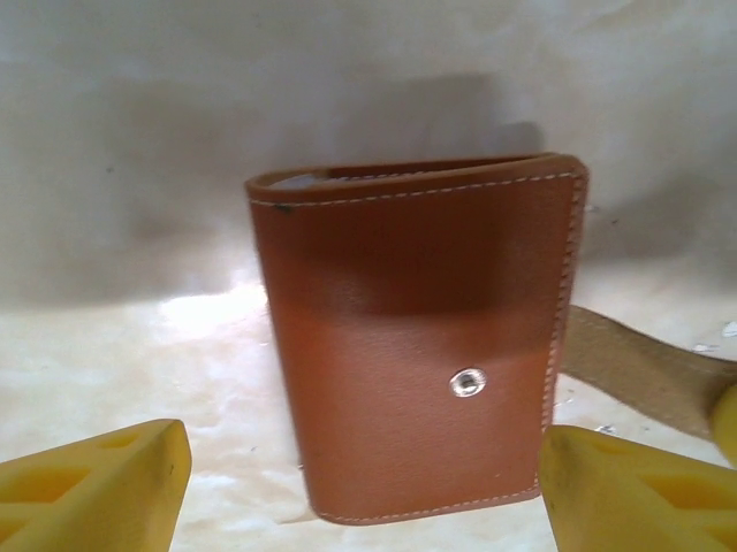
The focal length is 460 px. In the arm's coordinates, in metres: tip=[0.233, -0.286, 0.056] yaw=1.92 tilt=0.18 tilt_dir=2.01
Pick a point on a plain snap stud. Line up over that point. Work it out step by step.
Plain snap stud: pixel (466, 384)
Going straight down, the gripper lands at: (350, 386)
Gap right in the picture ~ 0.029 m
Gap up in the picture ~ -0.001 m
Picture right, in the arm's axes = (cos(yaw), sin(yaw)) = (cos(1.92), sin(1.92)) = (-0.342, 0.940)
Picture up, in the arm's axes = (-sin(yaw), cos(yaw)) = (-0.940, -0.342)
Move = gap right * picture right + gap up * picture up = 0.029 * (-0.342, 0.940) + (-0.001) * (-0.940, -0.342) = (-0.009, 0.028) m
New position = tip + move = (0.233, -0.286) + (-0.009, 0.028) = (0.224, -0.258) m
Length of the move = sqrt((-0.009)**2 + 0.028**2) = 0.029 m
Lined up before moving (within 0.02 m)? 0.029 >= 0.02, so no
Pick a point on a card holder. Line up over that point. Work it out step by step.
Card holder: pixel (418, 278)
Going straight down, the gripper lands at: (350, 386)
Gap right in the picture ~ 0.015 m
Gap up in the picture ~ 0.030 m
Picture right, in the arm's axes = (cos(yaw), sin(yaw)) = (cos(1.92), sin(1.92)) = (-0.342, 0.940)
Picture up, in the arm's axes = (-sin(yaw), cos(yaw)) = (-0.940, -0.342)
Move = gap right * picture right + gap up * picture up = 0.015 * (-0.342, 0.940) + 0.030 * (-0.940, -0.342) = (-0.033, 0.004) m
New position = tip + move = (0.233, -0.286) + (-0.033, 0.004) = (0.200, -0.282) m
Length of the move = sqrt((-0.033)**2 + 0.004**2) = 0.033 m
Lined up before moving (within 0.02 m)? 0.033 >= 0.02, so no
